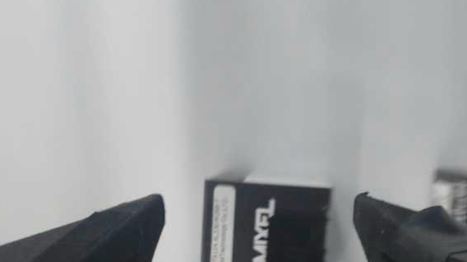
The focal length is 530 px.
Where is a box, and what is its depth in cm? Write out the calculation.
Location: (263, 229)
Edges: (202, 252), (322, 261)
Apparent span = sqrt((322 - 202)**2 + (261 - 252)**2) = 120 px
Real span ~ 4.5 cm
Depth = focal length * real span / apparent span = 530 * 4.5 / 120 = 19.9 cm
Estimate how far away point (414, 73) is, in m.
0.240
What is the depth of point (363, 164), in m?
0.247
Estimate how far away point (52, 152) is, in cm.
25.7
